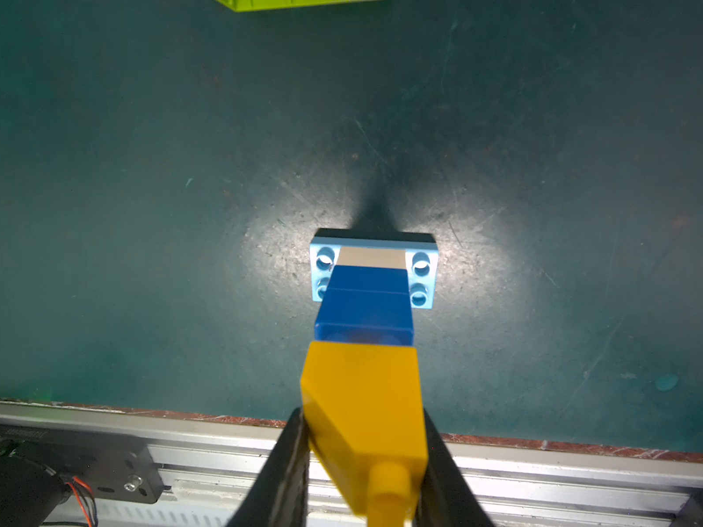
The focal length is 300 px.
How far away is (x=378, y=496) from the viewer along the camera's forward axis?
2.51 inches

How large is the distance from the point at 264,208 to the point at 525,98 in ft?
0.417

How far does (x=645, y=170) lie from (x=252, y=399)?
0.826 feet

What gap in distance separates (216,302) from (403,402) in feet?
0.468

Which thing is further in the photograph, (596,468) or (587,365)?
(596,468)

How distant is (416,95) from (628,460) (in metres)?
0.262

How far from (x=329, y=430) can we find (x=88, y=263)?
0.190m

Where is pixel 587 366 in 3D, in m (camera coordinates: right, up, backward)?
(0.137, -0.055, -0.172)

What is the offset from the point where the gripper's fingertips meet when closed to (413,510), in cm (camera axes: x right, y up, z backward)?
(1.3, -0.2, 2.9)

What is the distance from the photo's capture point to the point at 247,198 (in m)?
0.151

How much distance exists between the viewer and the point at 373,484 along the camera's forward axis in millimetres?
65

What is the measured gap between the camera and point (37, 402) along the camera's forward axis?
0.788ft

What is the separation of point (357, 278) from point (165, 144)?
114mm

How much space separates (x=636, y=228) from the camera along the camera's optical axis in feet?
0.454

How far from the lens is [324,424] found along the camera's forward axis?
75mm

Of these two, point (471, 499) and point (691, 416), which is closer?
point (471, 499)

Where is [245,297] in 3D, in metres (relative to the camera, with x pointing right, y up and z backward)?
(-0.063, -0.019, -0.177)

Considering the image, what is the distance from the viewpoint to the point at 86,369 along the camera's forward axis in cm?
21.8

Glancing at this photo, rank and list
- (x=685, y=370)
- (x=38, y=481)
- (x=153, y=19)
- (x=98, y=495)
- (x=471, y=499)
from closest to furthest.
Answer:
(x=471, y=499), (x=153, y=19), (x=685, y=370), (x=38, y=481), (x=98, y=495)

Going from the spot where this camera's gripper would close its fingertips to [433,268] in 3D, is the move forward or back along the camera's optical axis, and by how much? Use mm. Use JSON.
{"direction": "forward", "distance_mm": 49}

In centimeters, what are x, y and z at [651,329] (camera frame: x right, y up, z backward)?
(16.1, -3.3, -15.8)

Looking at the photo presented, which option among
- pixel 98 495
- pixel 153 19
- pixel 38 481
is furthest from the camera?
pixel 98 495

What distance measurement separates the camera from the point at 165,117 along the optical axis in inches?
5.49

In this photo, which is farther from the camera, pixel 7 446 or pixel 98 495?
pixel 98 495

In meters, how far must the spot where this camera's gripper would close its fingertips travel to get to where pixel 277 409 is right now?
0.139

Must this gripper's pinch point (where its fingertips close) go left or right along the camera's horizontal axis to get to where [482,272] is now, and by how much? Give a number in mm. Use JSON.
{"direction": "right", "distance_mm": 68}

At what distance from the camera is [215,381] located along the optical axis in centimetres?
20.9
